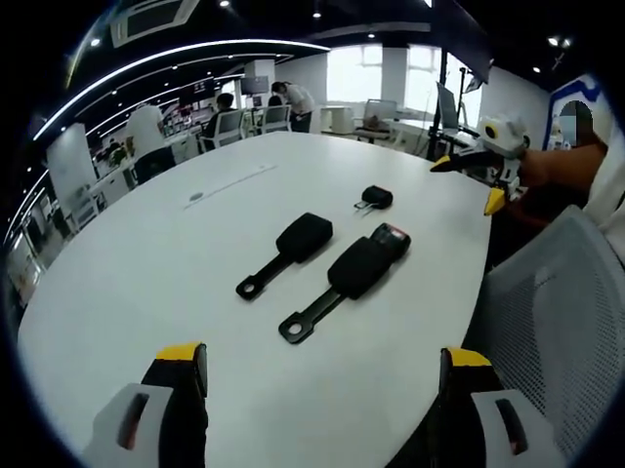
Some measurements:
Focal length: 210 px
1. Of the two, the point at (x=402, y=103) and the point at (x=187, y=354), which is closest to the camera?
the point at (x=187, y=354)
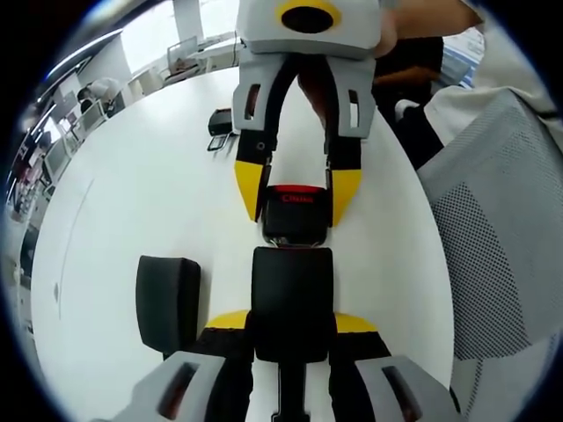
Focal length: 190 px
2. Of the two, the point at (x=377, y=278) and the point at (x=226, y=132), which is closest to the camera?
the point at (x=377, y=278)
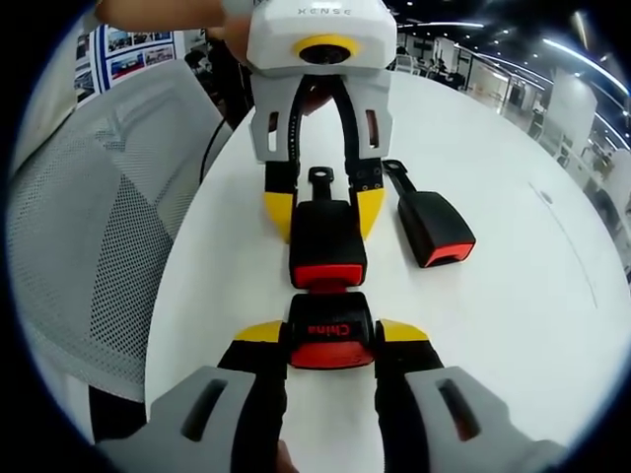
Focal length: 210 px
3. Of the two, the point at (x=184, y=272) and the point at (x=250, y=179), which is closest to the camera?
the point at (x=184, y=272)
